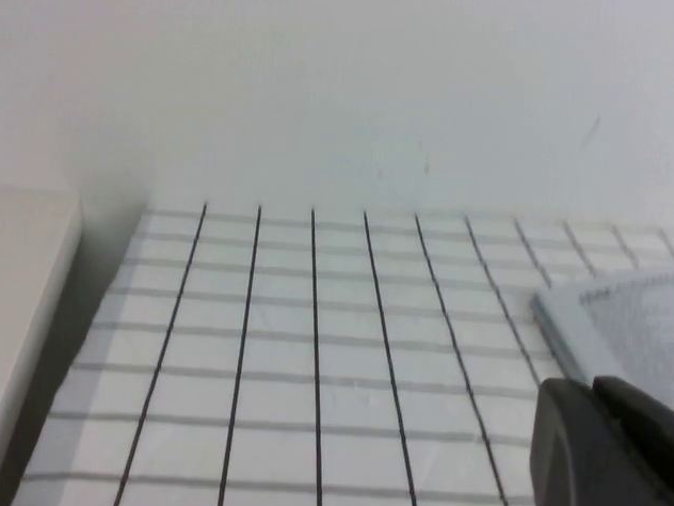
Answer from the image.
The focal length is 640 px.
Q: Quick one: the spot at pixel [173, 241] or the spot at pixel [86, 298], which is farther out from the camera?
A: the spot at pixel [86, 298]
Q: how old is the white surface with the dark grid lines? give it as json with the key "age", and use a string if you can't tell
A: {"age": "can't tell from the photo"}
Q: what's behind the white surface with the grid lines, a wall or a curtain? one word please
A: wall
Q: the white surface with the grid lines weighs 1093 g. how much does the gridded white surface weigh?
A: 1093 g
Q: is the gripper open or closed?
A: can't tell, since only a bit of the dark gripper shows at the edge of the view.
